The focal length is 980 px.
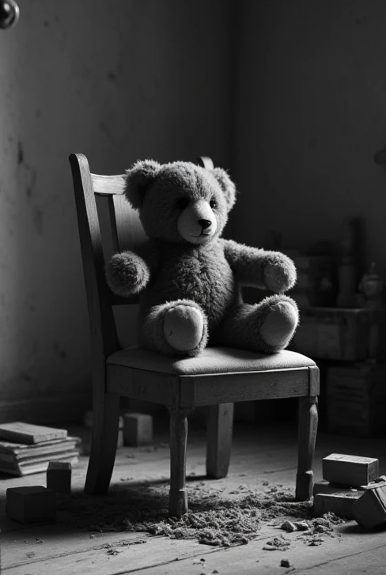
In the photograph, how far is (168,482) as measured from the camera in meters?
2.88

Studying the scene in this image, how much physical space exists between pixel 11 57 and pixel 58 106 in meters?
0.26

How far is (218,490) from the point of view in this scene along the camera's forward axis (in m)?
2.74

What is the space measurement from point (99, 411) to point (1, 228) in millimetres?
1210

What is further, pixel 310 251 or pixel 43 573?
pixel 310 251

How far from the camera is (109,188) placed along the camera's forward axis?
9.19ft

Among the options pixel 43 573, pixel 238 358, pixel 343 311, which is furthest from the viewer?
pixel 343 311

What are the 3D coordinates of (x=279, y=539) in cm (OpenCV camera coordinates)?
(20, 58, 225)

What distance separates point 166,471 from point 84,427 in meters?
0.79

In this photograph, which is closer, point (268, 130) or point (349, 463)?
point (349, 463)

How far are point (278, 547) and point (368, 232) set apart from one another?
1.89 metres

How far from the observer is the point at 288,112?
413 centimetres

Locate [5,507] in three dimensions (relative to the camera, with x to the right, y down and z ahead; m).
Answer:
(-0.49, 0.58, 2.58)

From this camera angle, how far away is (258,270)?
2734 millimetres

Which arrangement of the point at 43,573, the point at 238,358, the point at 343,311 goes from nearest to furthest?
the point at 43,573 < the point at 238,358 < the point at 343,311

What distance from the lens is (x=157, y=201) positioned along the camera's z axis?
8.69 ft

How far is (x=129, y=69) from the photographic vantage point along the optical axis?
394cm

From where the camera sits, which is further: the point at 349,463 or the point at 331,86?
the point at 331,86

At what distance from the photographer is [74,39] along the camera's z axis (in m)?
3.77

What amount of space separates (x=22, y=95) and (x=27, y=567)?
2079 mm

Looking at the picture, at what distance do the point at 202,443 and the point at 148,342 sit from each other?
100cm

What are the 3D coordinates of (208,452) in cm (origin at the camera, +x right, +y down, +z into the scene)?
(5, 49, 291)

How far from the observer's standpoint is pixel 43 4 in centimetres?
368
